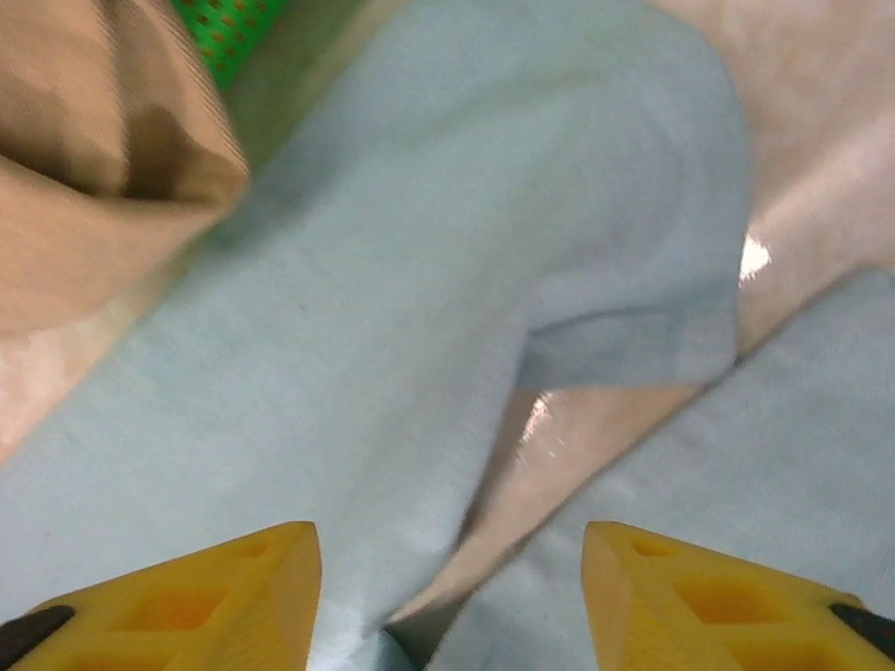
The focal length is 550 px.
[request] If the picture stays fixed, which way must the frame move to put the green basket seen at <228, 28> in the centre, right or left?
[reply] Left.
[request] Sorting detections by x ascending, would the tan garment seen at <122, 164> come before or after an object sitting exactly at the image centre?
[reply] Before.
